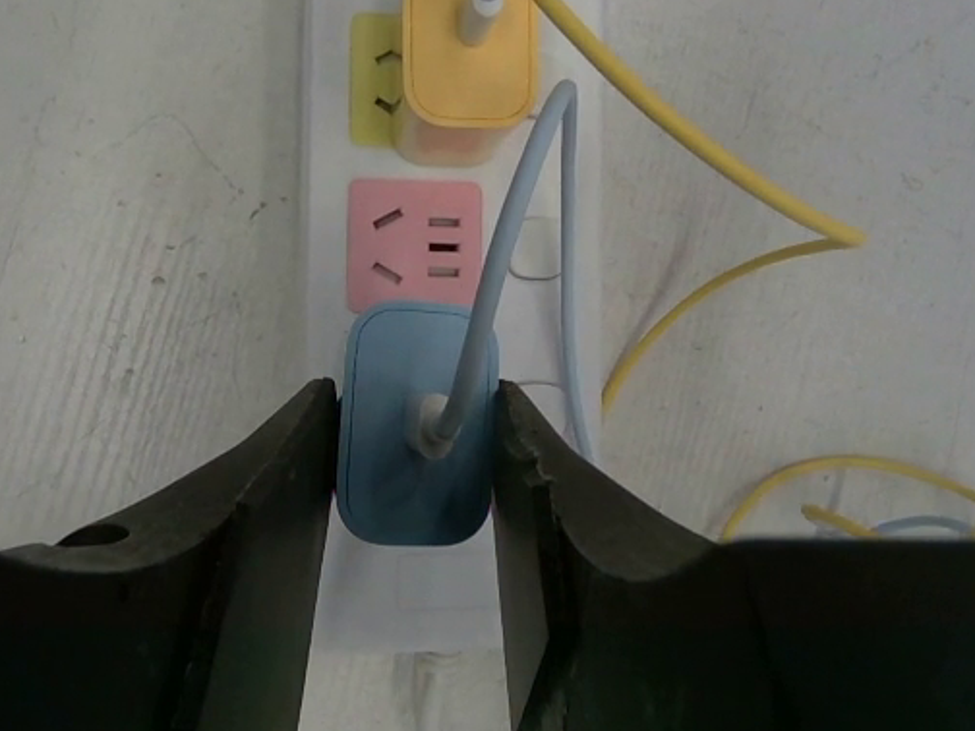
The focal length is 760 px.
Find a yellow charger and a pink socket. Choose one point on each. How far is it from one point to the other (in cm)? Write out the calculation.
Yellow charger: at (469, 95), depth ≈ 15.0 cm
Pink socket: at (413, 231), depth ≈ 18.9 cm
Gap across the image ≈ 2.6 cm
Depth gap = 18.9 - 15.0 = 3.9 cm
Distance = sqrt(gap across the image^2 + depth gap^2) = sqrt(2.6^2 + 3.9^2) = 4.7 cm
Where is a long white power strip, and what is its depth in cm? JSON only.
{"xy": [387, 598], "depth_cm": 18.6}
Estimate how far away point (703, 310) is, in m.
0.231
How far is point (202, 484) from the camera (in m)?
0.093
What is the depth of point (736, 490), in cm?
23.1
